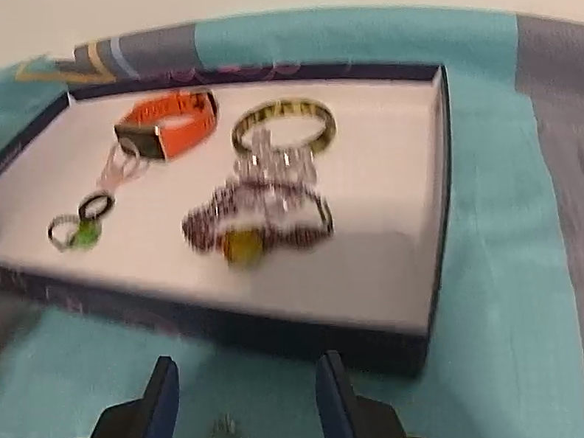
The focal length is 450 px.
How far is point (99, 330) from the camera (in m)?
0.196
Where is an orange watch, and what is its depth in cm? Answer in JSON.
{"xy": [198, 121], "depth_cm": 27.1}
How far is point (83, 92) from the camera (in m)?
0.345
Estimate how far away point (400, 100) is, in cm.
25.5
